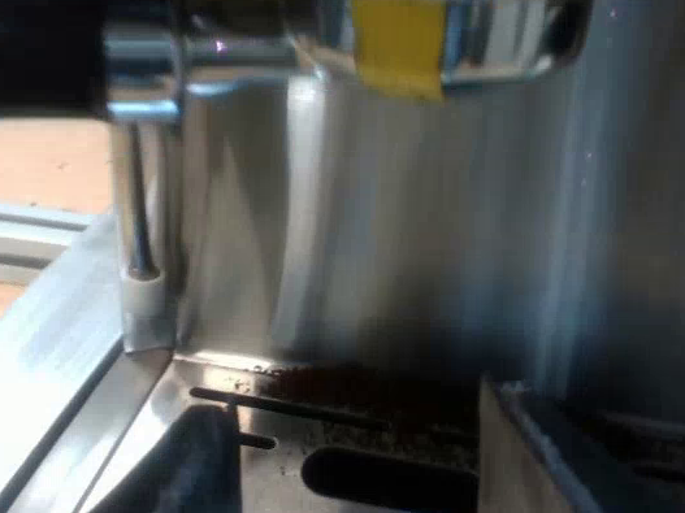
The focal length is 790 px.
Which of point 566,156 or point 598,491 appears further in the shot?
point 566,156

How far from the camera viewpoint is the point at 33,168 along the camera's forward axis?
0.521m

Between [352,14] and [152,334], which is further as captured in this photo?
[152,334]

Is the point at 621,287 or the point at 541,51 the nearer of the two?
the point at 541,51

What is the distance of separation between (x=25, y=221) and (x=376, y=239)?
24.7 cm

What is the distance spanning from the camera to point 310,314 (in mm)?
266

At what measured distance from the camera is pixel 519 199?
22.9 cm

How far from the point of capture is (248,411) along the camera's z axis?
0.258 metres

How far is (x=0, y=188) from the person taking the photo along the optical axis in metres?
0.494

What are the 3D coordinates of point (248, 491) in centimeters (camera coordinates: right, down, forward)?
(-2.7, 6.8, 22.8)

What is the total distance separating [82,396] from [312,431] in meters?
0.082

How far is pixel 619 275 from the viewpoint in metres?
0.233

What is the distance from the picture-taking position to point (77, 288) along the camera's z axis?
324 mm

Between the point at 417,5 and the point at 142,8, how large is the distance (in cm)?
4.8

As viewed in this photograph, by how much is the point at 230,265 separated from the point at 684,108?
0.143 metres

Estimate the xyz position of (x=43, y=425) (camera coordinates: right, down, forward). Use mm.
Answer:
(-97, 55, 258)

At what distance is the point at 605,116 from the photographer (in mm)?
212

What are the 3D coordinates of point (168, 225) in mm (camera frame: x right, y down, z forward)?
(-56, -10, 256)

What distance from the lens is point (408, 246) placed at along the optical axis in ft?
0.801

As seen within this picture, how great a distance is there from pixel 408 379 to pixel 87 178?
317mm

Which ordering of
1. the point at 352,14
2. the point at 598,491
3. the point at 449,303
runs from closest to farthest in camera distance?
the point at 598,491 → the point at 352,14 → the point at 449,303

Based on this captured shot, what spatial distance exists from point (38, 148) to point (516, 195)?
1.356 ft

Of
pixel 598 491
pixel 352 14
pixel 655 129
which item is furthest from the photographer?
pixel 655 129
